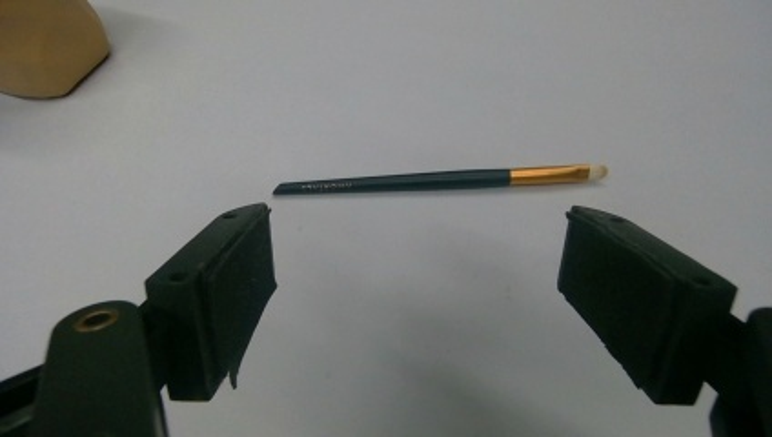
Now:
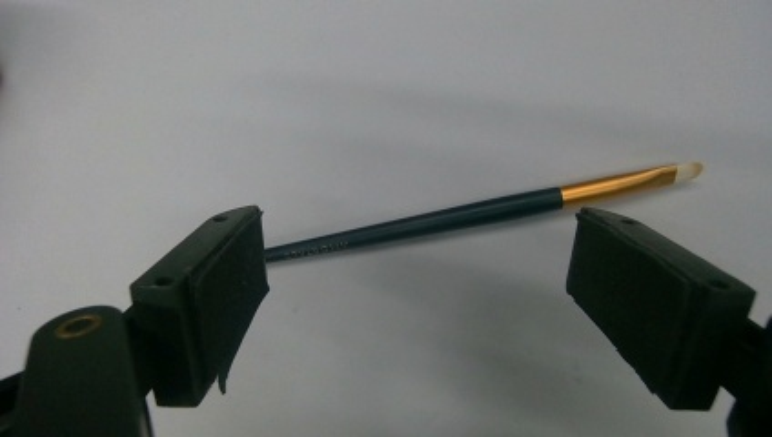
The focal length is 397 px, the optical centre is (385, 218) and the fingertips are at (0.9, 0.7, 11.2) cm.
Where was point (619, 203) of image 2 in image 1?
[549, 185]
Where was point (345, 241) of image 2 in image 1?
[349, 183]
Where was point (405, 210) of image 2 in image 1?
[394, 167]
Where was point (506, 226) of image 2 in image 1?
[469, 192]
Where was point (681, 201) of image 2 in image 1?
[592, 189]
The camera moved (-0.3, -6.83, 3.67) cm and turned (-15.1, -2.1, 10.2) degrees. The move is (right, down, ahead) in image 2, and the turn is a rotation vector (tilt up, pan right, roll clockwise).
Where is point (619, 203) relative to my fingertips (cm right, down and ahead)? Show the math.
Match in image 1: (549, 185)
Lens distortion: small
Without the rotation = (549, 185) rotated by (15.1, 2.1, -10.2) degrees = (560, 40)
Shift in y = 40 − 203 = -163 px
Pixels from centre = 40 − 218 = -178 px
Depth = (focal length × move down − pixels from centre × move ahead) / shift = (397 × (-6.83) − (-178) × 3.67) / (-163) = (-2711.51 − (-653.26)) / (-163) = -2058.25 / (-163) = 12.6 cm
Right of the camera = (x − centre x) × depth / focal length = (619 − 385) × 12.6 / 397 = 7.4 cm
Down from the camera = (y − centre y) × depth / focal length = (203 − 218) × 12.6 / 397 = -0.5 cm
Offset = (right, down, depth) − fingertips = (7.4, -0.5, 12.6) − (0.9, 0.7, 11.2) = (6.5, -1.2, 1.4) cm
If I closed now, would that point be between the fingertips? no
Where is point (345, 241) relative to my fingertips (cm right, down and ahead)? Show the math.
Match in image 1: (349, 183)
Lens distortion: small
Without the rotation = (349, 183) rotated by (15.1, 2.1, -10.2) degrees = (346, 80)
Shift in y = 80 − 241 = -161 px
Pixels from centre = 80 − 218 = -138 px
Depth = (focal length × move down − pixels from centre × move ahead) / shift = (397 × (-6.83) − (-138) × 3.67) / (-161) = (-2711.51 − (-506.46)) / (-161) = -2205.05 / (-161) = 13.7 cm
Right of the camera = (x − centre x) × depth / focal length = (345 − 385) × 13.7 / 397 = -1.4 cm
Down from the camera = (y − centre y) × depth / focal length = (241 − 218) × 13.7 / 397 = 0.8 cm
Offset = (right, down, depth) − fingertips = (-1.4, 0.8, 13.7) − (0.9, 0.7, 11.2) = (-2.3, 0.1, 2.5) cm
If I closed now, would that point be between the fingertips? no
